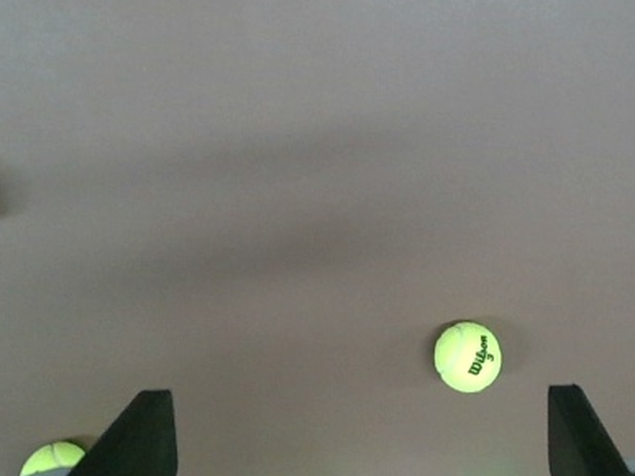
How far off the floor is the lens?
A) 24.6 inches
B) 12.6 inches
A
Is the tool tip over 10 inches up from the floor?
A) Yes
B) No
A
